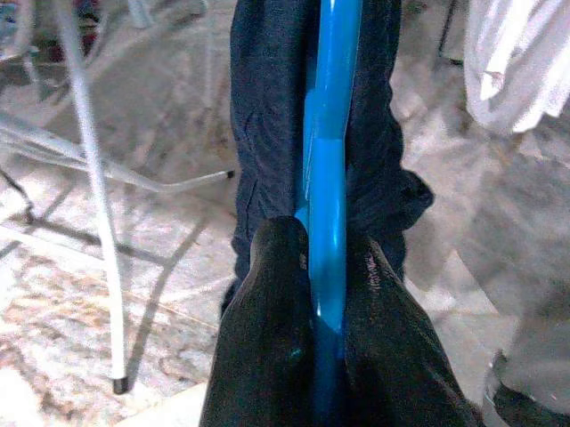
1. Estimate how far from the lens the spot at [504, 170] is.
roughly 41 in
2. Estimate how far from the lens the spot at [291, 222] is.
roughly 3 in
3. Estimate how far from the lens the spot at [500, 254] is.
roughly 35 in
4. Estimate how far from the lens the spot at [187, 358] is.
roughly 30 in
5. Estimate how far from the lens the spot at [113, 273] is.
roughly 29 in
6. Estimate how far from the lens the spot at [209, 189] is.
roughly 40 in
